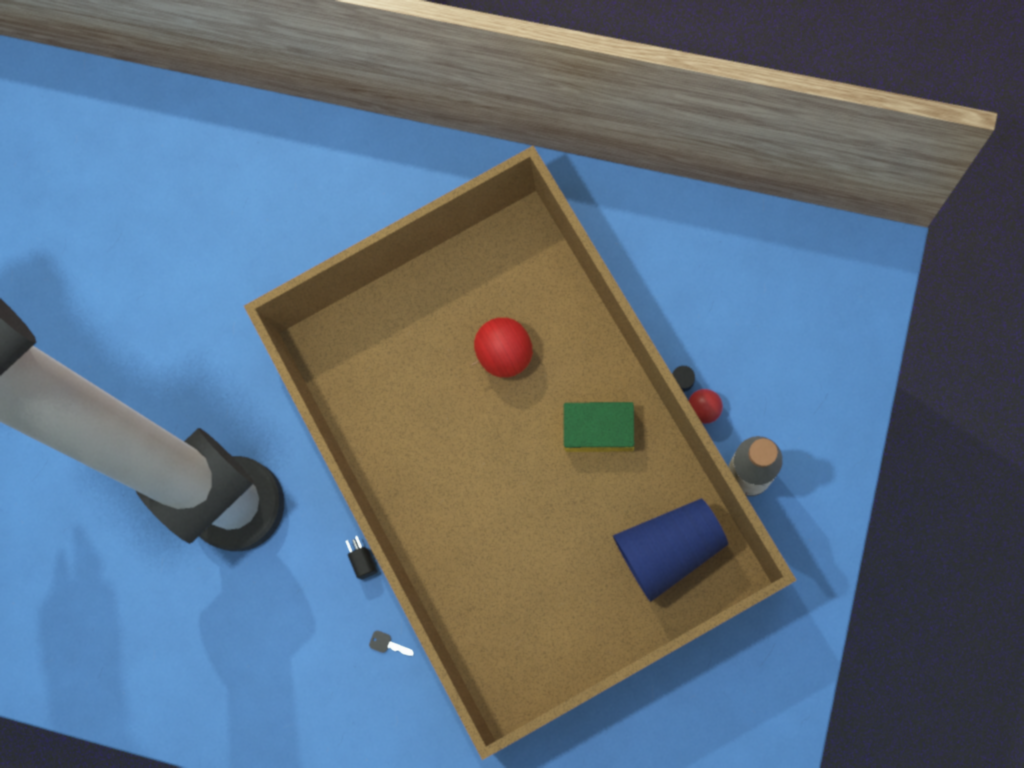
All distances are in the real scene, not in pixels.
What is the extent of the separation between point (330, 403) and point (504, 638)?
36.7 cm

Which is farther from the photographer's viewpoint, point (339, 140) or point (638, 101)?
point (339, 140)

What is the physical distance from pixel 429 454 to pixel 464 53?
0.49m

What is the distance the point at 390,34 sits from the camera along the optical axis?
1581 millimetres

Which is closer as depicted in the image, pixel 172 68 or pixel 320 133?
pixel 320 133

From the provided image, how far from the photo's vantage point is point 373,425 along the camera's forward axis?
1661mm

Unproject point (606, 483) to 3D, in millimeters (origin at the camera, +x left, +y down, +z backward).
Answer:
(-116, 122, -1622)

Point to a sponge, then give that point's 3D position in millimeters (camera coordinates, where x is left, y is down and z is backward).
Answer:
(599,426), at (-106, 52, -1599)

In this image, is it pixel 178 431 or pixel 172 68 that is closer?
pixel 178 431

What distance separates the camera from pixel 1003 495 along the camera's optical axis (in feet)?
7.80

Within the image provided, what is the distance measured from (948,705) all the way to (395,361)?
1256 millimetres

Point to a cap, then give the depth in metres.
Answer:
[684, 377], 1.622 metres

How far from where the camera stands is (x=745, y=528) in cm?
154.4

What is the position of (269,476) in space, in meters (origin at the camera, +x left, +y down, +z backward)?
(0.299, 0.114, -1.626)

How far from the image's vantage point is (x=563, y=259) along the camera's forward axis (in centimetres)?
168.8

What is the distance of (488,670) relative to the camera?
158.4 centimetres

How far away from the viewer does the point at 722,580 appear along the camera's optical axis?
1.58 metres

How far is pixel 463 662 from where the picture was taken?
1.59 metres

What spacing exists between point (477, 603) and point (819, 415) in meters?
0.48
